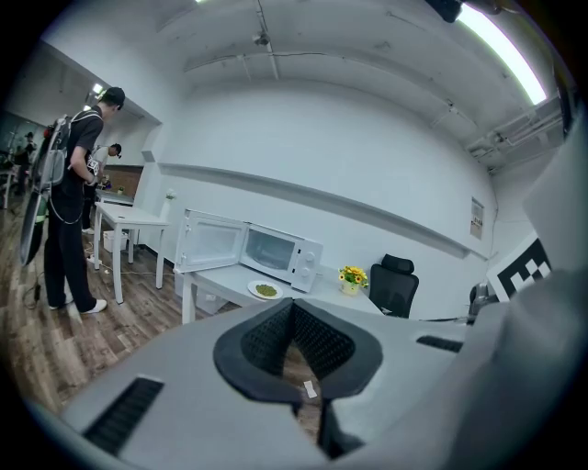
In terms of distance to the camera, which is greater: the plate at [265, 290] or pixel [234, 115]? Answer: Pixel [234, 115].
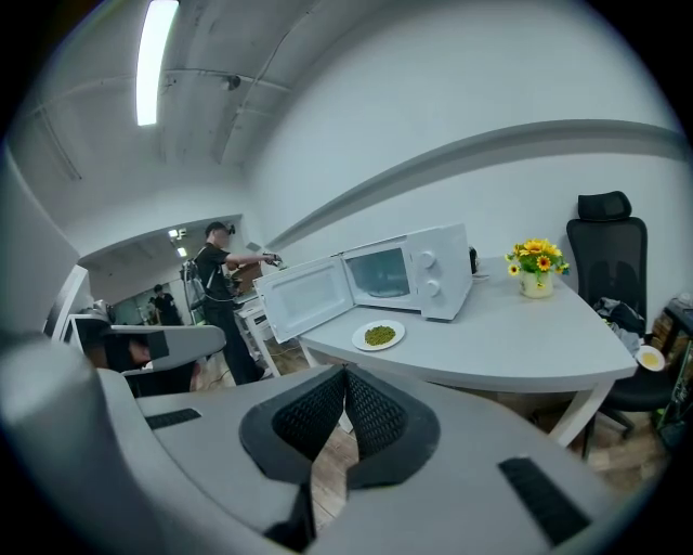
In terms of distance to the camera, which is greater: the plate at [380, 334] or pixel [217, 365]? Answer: Pixel [217, 365].
